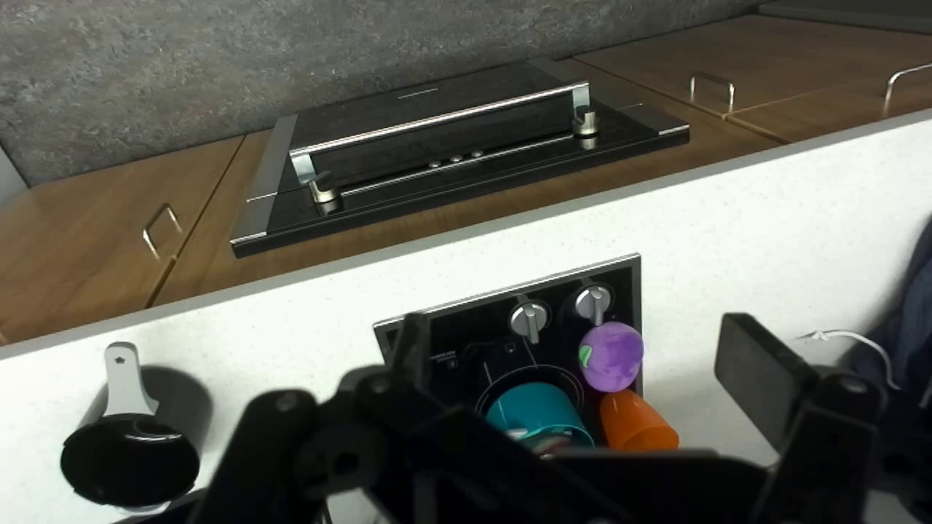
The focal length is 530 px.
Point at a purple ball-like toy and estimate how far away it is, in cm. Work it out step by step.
Position in the image: (613, 343)
Opposite edges: (579, 356), (642, 356)
Size in pixels = 642 - 579 = 63 px
Actual size ≈ 6.6 cm
Depth = focal length * actual size / size in pixels = 530 * 6.6 / 63 = 55.5 cm
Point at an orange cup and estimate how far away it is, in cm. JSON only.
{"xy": [638, 431], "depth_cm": 59.7}
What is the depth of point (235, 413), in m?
0.59
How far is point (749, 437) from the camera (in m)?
0.79
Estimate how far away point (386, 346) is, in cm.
58.7
